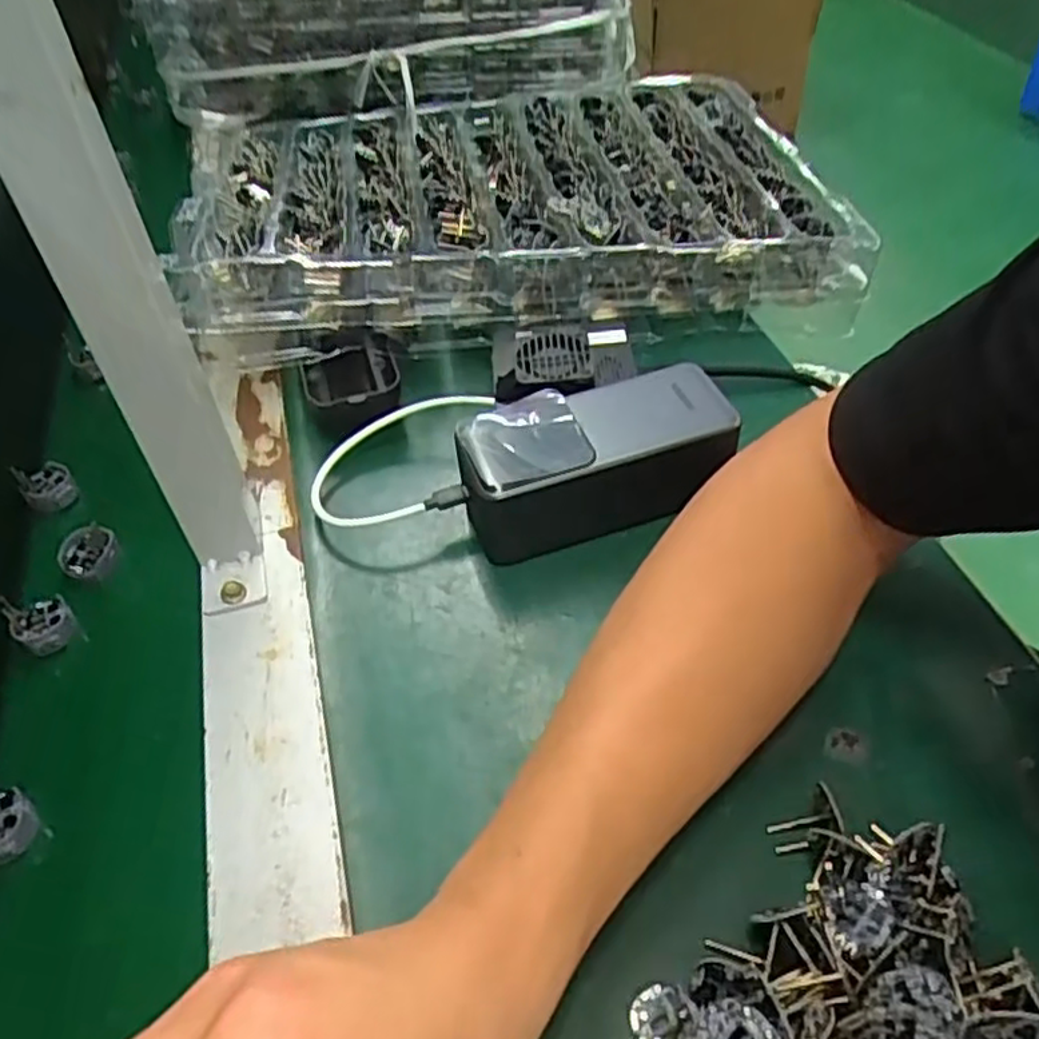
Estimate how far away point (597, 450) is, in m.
0.38
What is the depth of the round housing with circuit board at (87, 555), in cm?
42.6
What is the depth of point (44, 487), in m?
0.45
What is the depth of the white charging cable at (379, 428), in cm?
43.8
